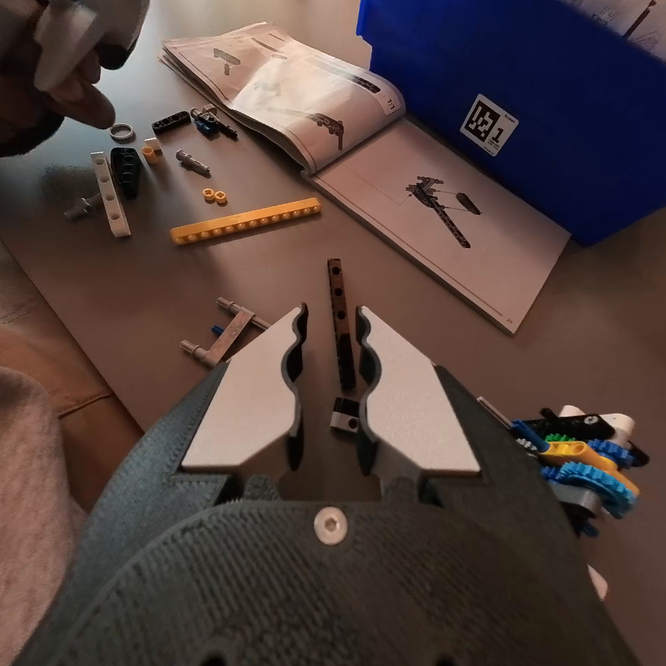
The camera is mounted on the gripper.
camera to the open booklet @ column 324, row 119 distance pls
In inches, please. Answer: That's 8.5 in.
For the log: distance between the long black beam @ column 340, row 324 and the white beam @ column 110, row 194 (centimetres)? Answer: 16.8 cm or so.
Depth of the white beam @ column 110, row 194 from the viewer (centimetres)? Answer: That's 17.7 cm.
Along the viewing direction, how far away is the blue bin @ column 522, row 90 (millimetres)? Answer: I'd estimate 201 mm.
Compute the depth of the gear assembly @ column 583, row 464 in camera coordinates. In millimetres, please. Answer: Estimated at 114 mm.
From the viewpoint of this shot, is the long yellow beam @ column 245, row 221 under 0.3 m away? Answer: yep
